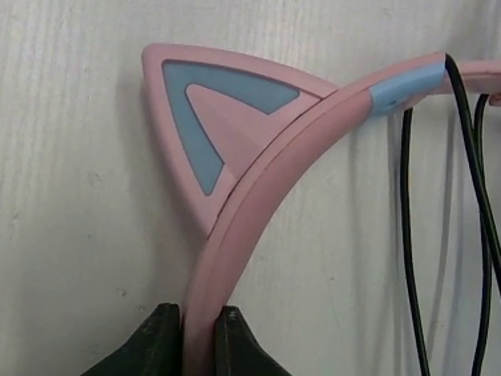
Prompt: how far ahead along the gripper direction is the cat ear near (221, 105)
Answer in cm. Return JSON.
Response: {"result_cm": 4}

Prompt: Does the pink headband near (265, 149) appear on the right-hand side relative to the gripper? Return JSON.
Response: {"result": true}

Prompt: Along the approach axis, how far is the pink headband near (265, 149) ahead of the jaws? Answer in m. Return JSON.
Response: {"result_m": 0.03}

